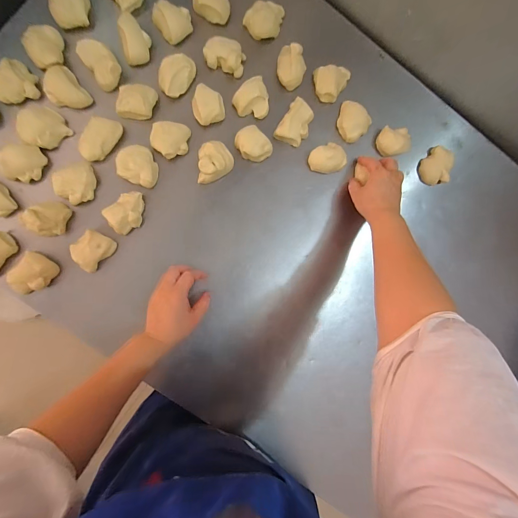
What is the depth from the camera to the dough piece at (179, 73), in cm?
51.7
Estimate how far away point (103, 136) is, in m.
0.487
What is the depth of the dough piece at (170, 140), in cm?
51.5
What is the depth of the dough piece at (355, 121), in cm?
55.4
